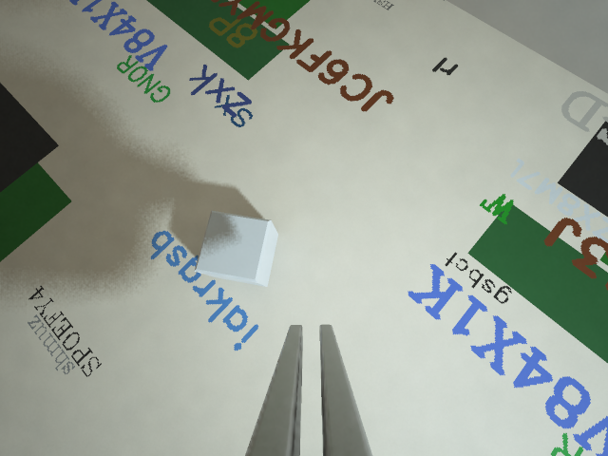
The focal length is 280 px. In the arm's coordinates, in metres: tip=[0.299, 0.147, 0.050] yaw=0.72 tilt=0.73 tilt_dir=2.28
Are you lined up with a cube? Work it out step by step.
Cube: pixel (237, 248)
Going straight down, the gripper lands at: (313, 321)
Offset right in the image ≈ -0.039 m
Offset up in the image ≈ 0.039 m
Image right, in the arm's axes = (cos(yaw), sin(yaw)) = (cos(0.72), sin(0.72)) = (0.752, 0.659)
Image up, in the arm's axes = (-sin(yaw), cos(yaw)) = (-0.659, 0.752)
Move = offset right × image right + offset up × image up = -0.039 × (0.752, 0.659) + 0.039 × (-0.659, 0.752) = (-0.055, 0.004) m
Goal = tip + move = (0.299, 0.147) + (-0.055, 0.004) = (0.244, 0.151) m
Length of the move = √((-0.055)² + 0.004²) = 0.055 m
Lined up (within 0.02 m)? 0.055 ≥ 0.02, so no
